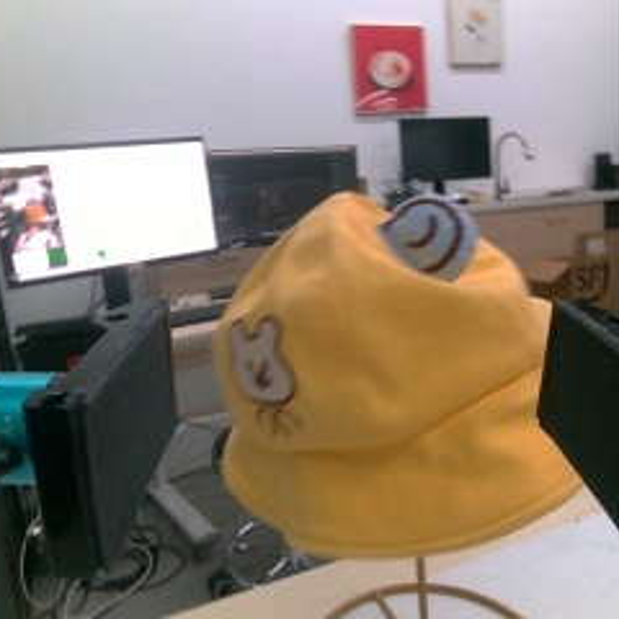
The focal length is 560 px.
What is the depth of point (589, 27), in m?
3.685
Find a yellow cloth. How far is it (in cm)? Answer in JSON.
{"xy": [393, 457], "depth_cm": 22.4}
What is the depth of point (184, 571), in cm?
148.2
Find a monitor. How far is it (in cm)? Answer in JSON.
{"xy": [442, 143], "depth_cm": 331.4}
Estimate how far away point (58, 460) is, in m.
0.069
